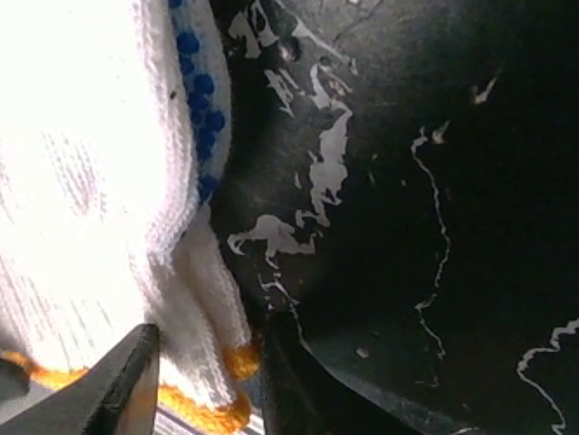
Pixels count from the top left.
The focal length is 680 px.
Is the surface at (56, 361) or is the surface at (453, 288) the farther one from the camera?
A. the surface at (56, 361)
B. the surface at (453, 288)
A. the surface at (56, 361)
is the surface at (340, 0) nearer to camera compared to the surface at (229, 371)
A. Yes
B. No
A. Yes
Can you tell me which is farther away, the surface at (207, 274) or the surface at (425, 127)?
A. the surface at (425, 127)
B. the surface at (207, 274)
B. the surface at (207, 274)
Is the separation between the surface at (149, 18) and the camera under 6 in?
A. No
B. Yes
B. Yes
How long would a straight line from the surface at (207, 274) to the surface at (340, 0) be?
A. 4.3 in
B. 2.7 in
C. 1.7 in
B. 2.7 in
